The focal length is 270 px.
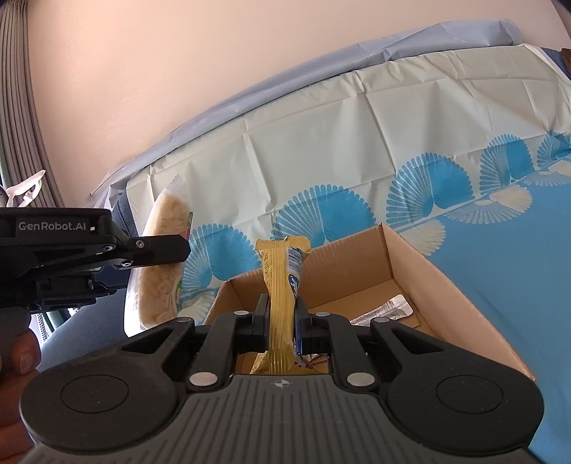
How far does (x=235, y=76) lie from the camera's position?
2.397 ft

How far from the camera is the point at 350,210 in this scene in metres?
0.632

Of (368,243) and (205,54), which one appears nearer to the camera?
(368,243)

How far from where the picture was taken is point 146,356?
6.2 centimetres

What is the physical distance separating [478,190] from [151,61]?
1.138 m

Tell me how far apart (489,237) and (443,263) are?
0.129m

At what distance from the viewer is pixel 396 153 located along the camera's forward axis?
60.1 centimetres

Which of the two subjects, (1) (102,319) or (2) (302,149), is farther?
(2) (302,149)

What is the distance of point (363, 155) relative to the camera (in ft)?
2.009

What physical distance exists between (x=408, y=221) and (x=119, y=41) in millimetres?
1216

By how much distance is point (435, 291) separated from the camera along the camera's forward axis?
244mm

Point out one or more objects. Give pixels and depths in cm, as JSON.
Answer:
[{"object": "silvery wrapped snack", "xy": [388, 306], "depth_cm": 34.8}, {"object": "slim yellow snack stick", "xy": [281, 285], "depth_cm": 13.1}]

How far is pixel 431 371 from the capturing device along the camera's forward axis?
5.4 centimetres

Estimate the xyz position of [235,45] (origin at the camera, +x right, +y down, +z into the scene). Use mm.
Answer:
(-153, -634, 699)

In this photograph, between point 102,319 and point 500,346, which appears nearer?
point 500,346

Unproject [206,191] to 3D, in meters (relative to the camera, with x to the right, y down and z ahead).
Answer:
(-0.197, -0.124, 0.670)

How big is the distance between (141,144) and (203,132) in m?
0.322

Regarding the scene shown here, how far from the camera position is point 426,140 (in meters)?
0.583
